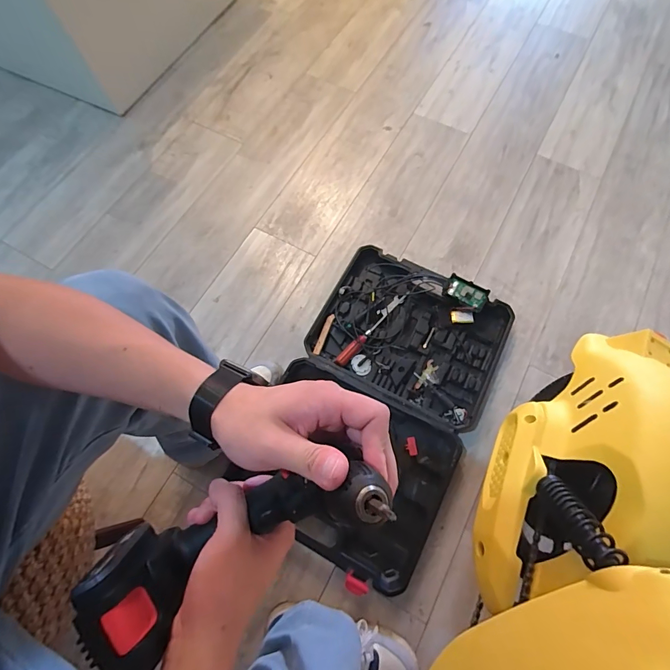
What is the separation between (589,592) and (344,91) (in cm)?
134.7

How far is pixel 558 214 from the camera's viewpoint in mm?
1017

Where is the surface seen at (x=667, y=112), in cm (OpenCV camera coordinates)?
(101.7, -68.0, 110.9)

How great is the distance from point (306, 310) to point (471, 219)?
52.1 centimetres

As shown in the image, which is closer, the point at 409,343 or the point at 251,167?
the point at 409,343

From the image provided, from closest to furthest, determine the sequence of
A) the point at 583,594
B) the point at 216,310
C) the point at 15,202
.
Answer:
the point at 583,594, the point at 216,310, the point at 15,202

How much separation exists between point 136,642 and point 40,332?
22.6 cm

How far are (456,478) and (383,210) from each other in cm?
70.5

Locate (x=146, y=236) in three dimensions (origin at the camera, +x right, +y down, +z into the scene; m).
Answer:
(-0.508, -0.267, 1.041)

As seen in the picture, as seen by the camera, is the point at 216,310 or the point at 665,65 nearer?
the point at 216,310

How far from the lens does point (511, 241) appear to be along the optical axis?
99.8cm

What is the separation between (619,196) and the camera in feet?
3.44

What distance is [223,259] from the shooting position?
102.1cm

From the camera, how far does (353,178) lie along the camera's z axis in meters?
1.08

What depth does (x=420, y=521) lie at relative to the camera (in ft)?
2.56

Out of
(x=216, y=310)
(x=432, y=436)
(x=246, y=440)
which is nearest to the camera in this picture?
(x=246, y=440)

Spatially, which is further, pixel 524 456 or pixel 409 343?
pixel 409 343

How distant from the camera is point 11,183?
3.564 feet

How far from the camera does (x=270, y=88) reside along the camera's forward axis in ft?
3.87

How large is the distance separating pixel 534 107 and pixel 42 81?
157.8 centimetres

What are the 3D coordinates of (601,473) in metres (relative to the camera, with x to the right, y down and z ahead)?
(0.394, 0.203, 0.559)

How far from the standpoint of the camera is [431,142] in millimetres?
1123

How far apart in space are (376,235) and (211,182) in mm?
494
